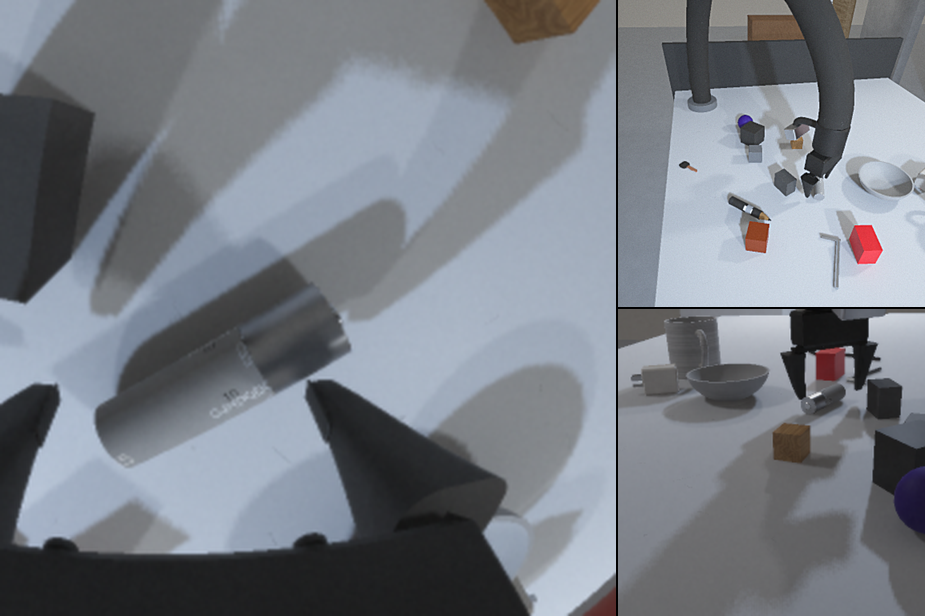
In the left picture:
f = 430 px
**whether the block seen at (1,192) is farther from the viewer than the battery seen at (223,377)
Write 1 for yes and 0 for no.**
0

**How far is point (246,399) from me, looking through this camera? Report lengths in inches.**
approximately 4.1 in

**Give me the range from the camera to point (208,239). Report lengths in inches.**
approximately 4.2 in

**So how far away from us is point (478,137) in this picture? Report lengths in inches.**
approximately 4.6 in

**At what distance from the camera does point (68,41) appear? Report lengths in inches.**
approximately 3.1 in

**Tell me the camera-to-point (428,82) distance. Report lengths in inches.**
approximately 4.3 in

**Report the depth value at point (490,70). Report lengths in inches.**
approximately 4.4 in

